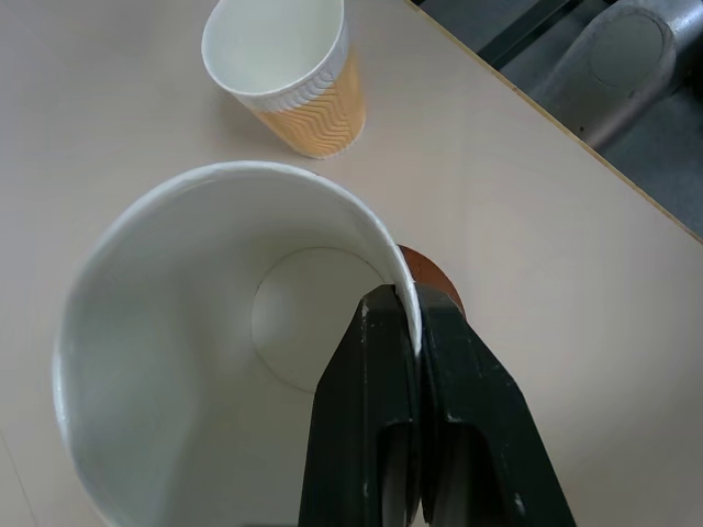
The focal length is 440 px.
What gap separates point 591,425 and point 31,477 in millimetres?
330

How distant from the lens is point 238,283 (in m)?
0.14

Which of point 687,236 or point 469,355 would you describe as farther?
point 687,236

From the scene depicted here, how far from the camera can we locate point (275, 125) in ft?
0.75

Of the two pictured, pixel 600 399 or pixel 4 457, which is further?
pixel 4 457

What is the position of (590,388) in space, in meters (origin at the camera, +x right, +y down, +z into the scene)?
(0.119, 0.062, 0.216)

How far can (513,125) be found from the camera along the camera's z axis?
251mm

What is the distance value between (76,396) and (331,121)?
189mm

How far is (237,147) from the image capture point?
0.929 feet

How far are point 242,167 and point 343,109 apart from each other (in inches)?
6.89

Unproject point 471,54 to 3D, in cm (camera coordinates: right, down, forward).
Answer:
(7.4, -13.1, 26.6)

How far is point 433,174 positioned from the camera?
0.839 feet

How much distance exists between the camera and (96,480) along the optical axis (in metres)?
0.07

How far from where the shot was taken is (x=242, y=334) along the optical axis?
146 millimetres

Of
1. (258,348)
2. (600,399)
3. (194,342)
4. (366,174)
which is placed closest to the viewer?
(194,342)

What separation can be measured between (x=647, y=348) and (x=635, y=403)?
2.8cm

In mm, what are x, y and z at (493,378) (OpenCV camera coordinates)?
(21, 17, 63)

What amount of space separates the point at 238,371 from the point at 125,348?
5.3 centimetres

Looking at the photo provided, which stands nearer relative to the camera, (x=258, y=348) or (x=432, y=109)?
(x=258, y=348)

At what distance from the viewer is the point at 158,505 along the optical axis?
0.08 m

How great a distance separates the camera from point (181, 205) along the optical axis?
7.9 cm

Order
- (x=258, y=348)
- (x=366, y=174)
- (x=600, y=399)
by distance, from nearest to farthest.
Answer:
(x=258, y=348) → (x=600, y=399) → (x=366, y=174)

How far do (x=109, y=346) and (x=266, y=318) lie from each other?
7.0cm
